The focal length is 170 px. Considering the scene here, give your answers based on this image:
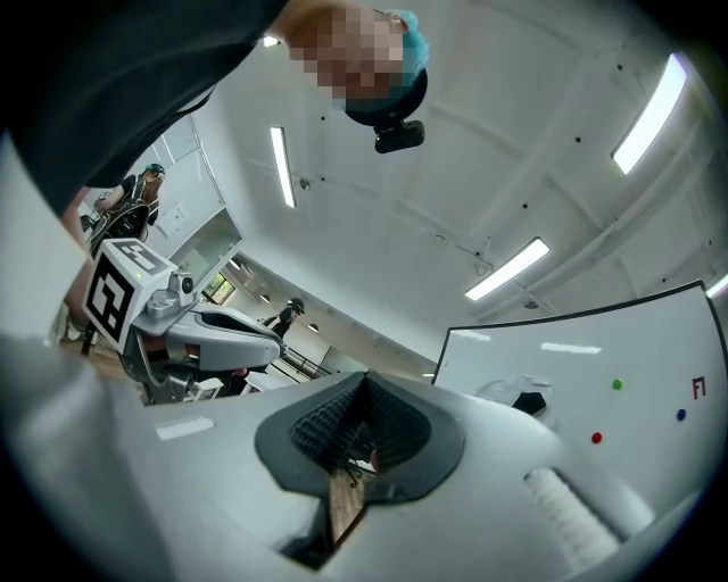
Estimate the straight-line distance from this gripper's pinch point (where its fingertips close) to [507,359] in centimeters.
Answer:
76.6

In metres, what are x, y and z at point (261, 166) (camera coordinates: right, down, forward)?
(-1.937, -2.200, 2.456)

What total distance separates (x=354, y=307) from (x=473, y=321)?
2.823m

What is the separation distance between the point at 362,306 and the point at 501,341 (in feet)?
9.641

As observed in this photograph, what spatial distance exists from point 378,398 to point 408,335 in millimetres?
3594

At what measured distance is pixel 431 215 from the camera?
2.485 metres

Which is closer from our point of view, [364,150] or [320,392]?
[320,392]

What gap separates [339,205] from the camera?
3.167 meters

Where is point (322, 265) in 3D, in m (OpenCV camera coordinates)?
(-0.978, -0.469, 3.665)

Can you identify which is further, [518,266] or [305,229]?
[305,229]

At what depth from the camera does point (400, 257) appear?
11.181ft

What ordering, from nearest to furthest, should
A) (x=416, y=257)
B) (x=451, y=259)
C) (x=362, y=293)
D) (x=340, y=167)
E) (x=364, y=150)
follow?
(x=364, y=150) < (x=340, y=167) < (x=451, y=259) < (x=416, y=257) < (x=362, y=293)

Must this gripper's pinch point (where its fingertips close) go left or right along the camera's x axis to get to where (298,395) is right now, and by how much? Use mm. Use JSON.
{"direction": "left", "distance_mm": 26}

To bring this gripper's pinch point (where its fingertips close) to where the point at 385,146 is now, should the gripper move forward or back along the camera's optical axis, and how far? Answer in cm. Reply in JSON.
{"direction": "forward", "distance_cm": 17.1}

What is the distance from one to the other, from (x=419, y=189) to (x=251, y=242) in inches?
144.53

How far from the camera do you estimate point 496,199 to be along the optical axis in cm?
179.5

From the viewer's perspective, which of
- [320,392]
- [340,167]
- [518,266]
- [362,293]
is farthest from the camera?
[362,293]

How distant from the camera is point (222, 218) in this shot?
2.767m

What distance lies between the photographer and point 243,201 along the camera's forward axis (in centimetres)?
293.3

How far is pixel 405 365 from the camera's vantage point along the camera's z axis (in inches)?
200.68

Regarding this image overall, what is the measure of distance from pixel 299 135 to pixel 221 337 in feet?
11.354

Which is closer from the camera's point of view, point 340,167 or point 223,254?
point 340,167

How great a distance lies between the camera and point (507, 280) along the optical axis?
5.417 ft

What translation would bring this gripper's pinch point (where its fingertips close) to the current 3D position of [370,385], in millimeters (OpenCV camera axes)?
(9, 7, -11)

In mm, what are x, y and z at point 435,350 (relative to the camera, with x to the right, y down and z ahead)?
(1465, 1381, 3437)

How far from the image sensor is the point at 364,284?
3.669 meters

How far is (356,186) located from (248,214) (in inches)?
98.89
